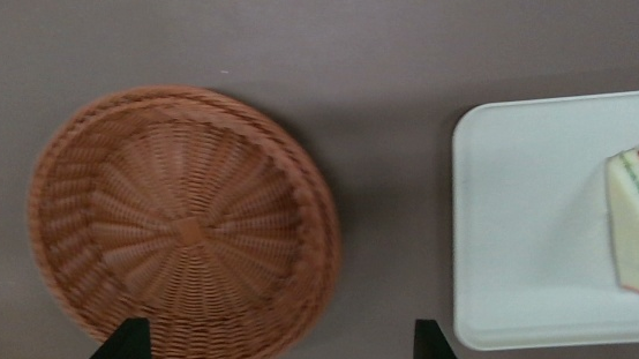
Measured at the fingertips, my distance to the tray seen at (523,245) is 36.5 cm.
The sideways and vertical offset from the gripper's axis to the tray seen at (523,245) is 22.1 cm to the right and 6.1 cm down.
